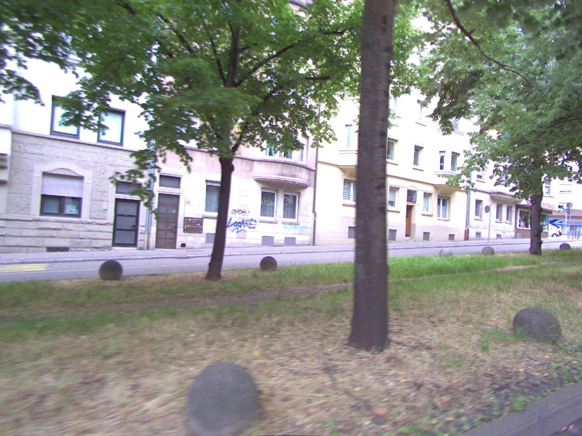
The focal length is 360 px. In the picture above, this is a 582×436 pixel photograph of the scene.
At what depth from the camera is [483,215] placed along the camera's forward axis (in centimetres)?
3245

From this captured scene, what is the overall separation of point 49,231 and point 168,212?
16.2ft

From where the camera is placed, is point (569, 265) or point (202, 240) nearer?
point (569, 265)

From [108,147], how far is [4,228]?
16.6 feet

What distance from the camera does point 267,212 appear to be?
20981 millimetres

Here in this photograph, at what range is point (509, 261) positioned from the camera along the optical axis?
39.3ft

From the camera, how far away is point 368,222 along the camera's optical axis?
3.40 m

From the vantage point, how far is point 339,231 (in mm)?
23059

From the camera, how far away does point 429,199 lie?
28211mm

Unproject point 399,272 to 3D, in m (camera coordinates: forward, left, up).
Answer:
(9.19, -2.78, -1.34)

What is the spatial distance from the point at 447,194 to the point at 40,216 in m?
27.6

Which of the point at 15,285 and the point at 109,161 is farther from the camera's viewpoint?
the point at 109,161

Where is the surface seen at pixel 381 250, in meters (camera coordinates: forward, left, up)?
(3.51, -0.88, -0.31)

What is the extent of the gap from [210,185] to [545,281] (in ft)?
50.4

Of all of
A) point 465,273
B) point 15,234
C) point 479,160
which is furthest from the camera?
point 15,234

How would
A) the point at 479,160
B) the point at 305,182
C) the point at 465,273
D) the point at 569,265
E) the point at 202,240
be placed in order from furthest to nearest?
the point at 305,182, the point at 202,240, the point at 569,265, the point at 479,160, the point at 465,273

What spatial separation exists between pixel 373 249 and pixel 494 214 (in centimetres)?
3571

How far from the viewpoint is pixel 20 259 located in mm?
12490

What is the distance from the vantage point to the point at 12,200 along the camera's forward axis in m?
14.2

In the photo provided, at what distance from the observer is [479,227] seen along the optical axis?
105 feet

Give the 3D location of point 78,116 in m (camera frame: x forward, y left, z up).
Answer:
(7.25, 4.30, 1.98)

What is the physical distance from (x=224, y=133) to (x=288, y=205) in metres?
14.5

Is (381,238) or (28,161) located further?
(28,161)
